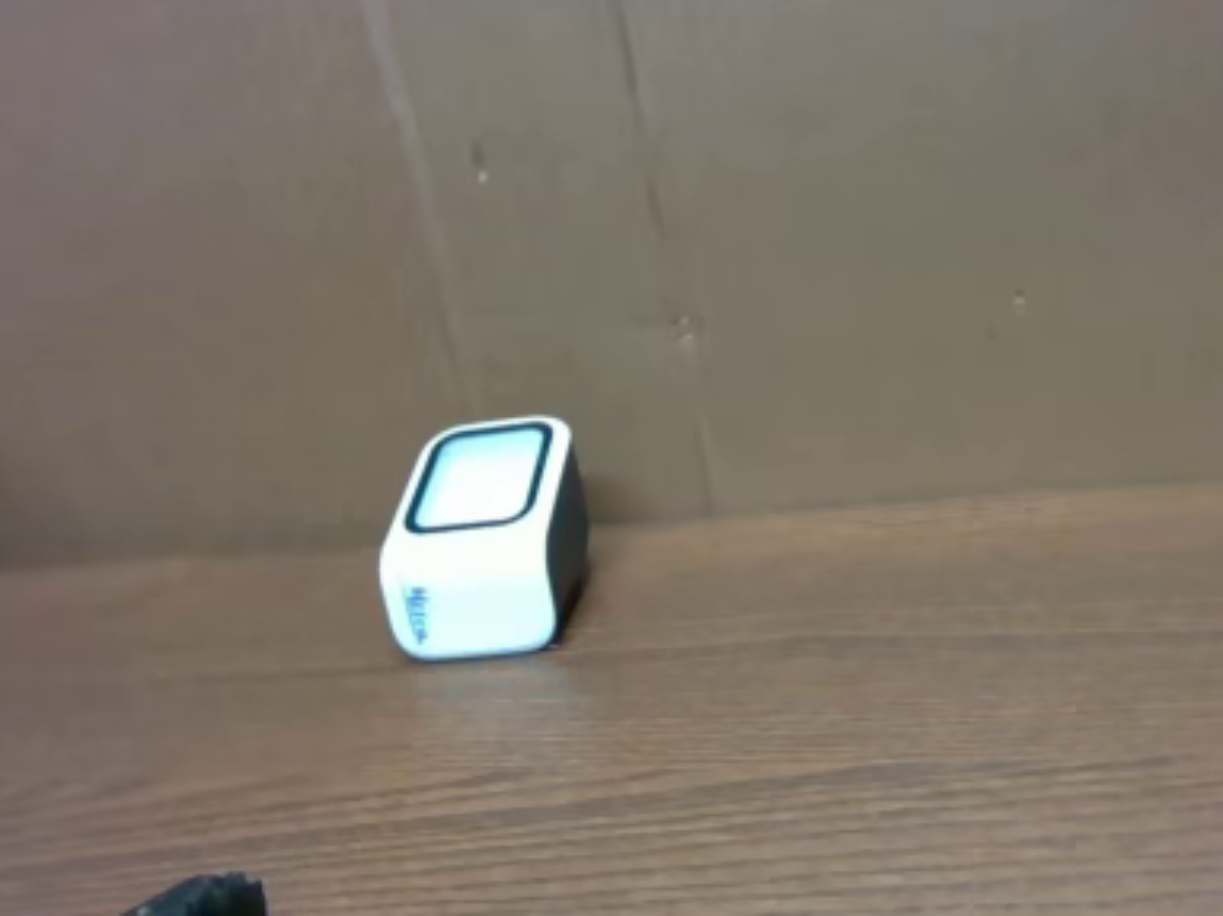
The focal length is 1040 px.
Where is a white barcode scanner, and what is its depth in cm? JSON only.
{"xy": [483, 556], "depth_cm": 50.8}
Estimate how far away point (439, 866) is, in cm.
39.2
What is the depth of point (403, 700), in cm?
50.7
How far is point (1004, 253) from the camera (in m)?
0.544
